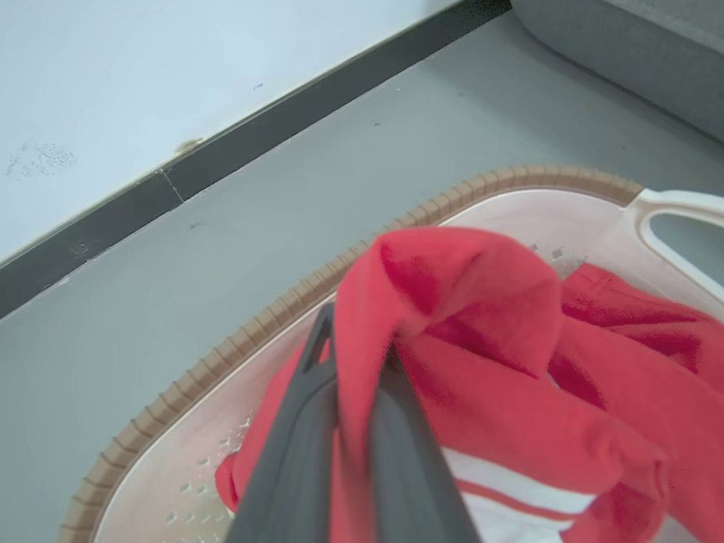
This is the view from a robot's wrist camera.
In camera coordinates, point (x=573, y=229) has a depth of 7.3 inches.
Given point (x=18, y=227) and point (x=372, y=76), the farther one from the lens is point (x=372, y=76).
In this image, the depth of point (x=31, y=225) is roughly 12.6 inches.
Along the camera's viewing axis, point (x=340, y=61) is 16.1 inches out.
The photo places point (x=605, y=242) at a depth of 7.1 inches.
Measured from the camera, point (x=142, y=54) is 11.1 inches away.
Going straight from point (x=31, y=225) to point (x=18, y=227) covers 0.4 inches.
